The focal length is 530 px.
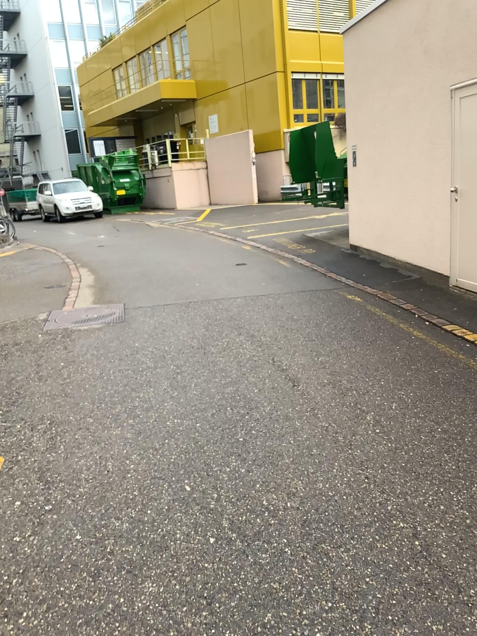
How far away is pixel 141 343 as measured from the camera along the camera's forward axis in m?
4.77

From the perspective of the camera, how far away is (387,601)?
74.8 inches

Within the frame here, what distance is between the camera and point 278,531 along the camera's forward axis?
2273 millimetres

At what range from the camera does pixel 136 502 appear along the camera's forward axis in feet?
8.29

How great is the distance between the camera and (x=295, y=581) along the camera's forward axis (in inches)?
79.2

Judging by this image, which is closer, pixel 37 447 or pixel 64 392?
pixel 37 447

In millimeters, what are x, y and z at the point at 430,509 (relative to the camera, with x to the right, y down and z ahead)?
(859, 886, 2371)

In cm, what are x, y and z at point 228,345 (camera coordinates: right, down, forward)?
(-8, 30, 461)

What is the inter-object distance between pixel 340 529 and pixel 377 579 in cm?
29

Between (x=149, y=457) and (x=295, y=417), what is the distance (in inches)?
36.9

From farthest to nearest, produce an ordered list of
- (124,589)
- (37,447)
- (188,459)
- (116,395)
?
(116,395), (37,447), (188,459), (124,589)

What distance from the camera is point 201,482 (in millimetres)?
2658

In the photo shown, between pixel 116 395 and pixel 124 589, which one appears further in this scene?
pixel 116 395

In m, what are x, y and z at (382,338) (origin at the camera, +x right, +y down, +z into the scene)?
(1.27, 0.23, 4.64)

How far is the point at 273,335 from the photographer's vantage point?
189 inches

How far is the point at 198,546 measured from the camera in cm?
221

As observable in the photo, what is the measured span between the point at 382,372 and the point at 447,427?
2.87 feet

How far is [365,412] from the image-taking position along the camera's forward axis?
3.31m

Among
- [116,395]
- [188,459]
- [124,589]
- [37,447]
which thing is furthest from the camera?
[116,395]

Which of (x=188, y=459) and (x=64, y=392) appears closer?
(x=188, y=459)

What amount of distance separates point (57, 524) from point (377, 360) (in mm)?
2652

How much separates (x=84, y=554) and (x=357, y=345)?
2901mm

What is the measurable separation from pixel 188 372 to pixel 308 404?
1.05m
